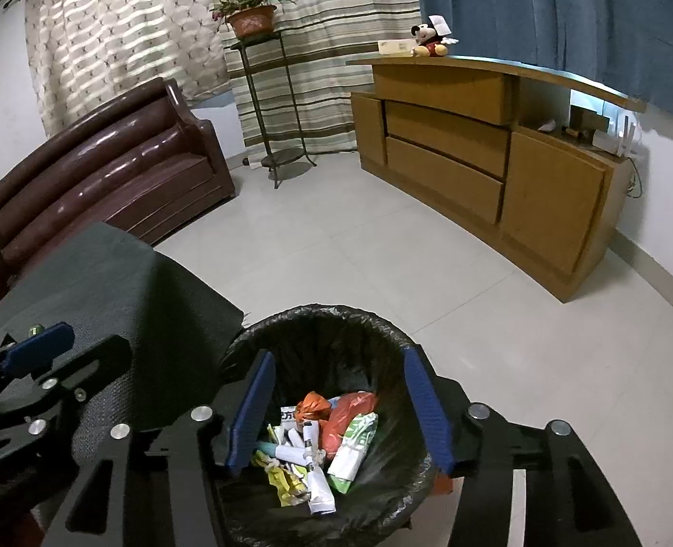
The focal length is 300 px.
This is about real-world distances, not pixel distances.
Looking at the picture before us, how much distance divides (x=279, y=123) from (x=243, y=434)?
81.40 inches

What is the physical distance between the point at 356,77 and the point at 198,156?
1.09 meters

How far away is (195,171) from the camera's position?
1.48 metres

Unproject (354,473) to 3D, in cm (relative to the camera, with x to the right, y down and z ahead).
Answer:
(1.6, 18.8, 23.0)

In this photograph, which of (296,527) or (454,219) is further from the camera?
(454,219)

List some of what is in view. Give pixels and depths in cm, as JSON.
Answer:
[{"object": "black-lined trash bin", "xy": [382, 329], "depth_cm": 25.8}, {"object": "brown leather sofa", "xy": [96, 176], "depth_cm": 141.9}, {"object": "metal plant stand", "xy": [278, 103], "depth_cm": 170.9}, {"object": "wooden cabinet", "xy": [502, 161], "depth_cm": 76.4}, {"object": "dark grey cloth", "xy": [109, 276], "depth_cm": 22.7}]

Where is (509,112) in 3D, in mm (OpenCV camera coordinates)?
(495, -468, 647)

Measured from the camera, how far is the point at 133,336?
0.543ft

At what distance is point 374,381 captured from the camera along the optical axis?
0.965 feet

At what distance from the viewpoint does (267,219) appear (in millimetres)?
1446

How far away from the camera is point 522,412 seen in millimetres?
553

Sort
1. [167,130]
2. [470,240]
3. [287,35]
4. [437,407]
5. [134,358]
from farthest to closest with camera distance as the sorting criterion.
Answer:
[167,130]
[287,35]
[470,240]
[134,358]
[437,407]

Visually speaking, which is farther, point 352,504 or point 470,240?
point 470,240

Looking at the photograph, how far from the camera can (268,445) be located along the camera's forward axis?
286 millimetres

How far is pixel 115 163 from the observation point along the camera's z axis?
1.49 metres

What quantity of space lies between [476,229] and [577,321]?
0.52m

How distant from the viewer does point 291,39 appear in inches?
56.85

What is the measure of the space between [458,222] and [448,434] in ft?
3.90
